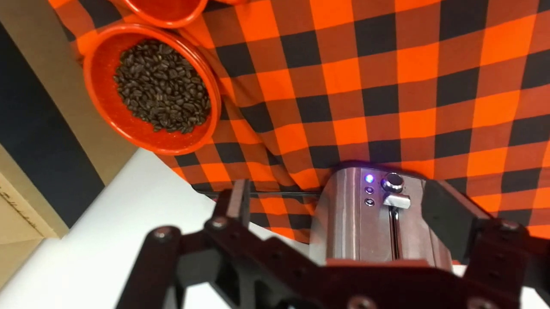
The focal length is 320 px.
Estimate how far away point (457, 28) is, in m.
0.305
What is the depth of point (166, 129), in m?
0.423
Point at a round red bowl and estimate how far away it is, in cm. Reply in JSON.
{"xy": [101, 88], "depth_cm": 39.2}
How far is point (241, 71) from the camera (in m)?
0.379
